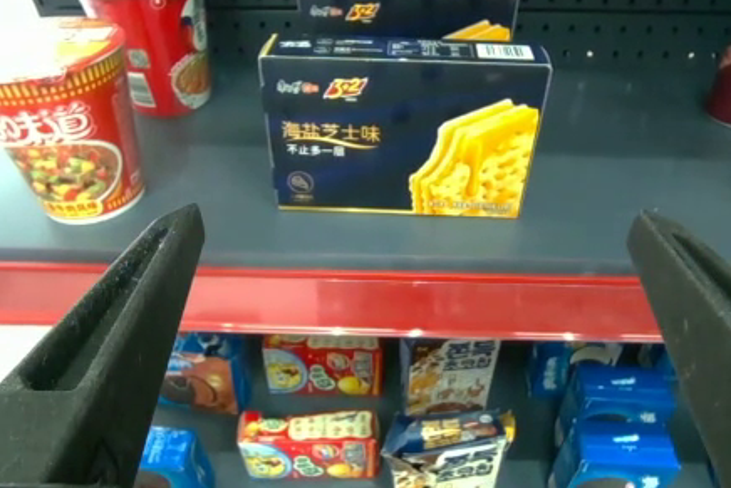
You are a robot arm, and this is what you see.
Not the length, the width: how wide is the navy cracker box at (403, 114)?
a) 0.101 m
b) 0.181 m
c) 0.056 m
a) 0.101 m
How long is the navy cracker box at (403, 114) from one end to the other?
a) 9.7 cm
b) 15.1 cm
b) 15.1 cm
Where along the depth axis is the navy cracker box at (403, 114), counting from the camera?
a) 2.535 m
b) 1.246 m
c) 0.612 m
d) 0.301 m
d) 0.301 m
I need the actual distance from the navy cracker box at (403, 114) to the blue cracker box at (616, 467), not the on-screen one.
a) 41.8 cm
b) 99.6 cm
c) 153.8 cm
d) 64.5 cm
a) 41.8 cm
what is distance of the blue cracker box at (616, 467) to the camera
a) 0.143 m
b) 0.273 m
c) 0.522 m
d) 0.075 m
c) 0.522 m
